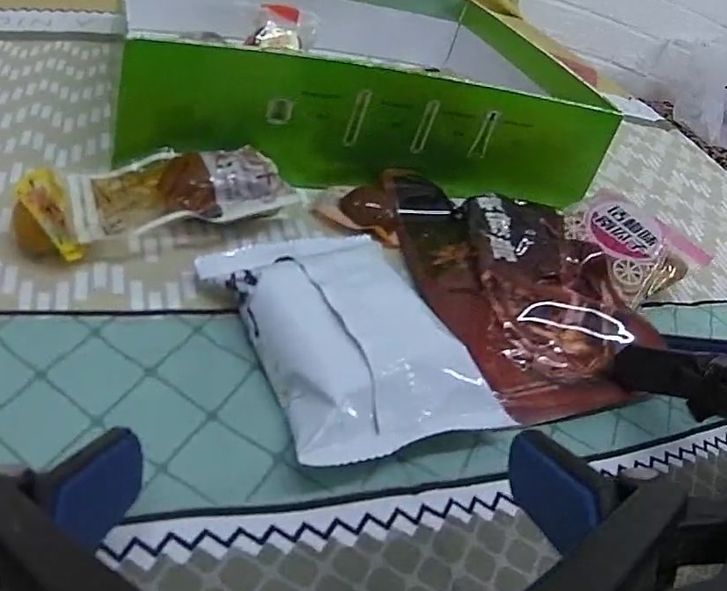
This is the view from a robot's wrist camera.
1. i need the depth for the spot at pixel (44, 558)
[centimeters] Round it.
About 7cm from the camera.
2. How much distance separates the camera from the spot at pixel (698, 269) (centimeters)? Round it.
About 39cm from the camera.
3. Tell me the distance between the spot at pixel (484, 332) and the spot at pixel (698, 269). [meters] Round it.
Close to 0.22m.
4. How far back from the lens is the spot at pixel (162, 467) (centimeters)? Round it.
I'd estimate 18cm.
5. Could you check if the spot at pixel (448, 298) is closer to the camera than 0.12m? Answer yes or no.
No
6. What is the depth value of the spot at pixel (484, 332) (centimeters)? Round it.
I'd say 26cm.
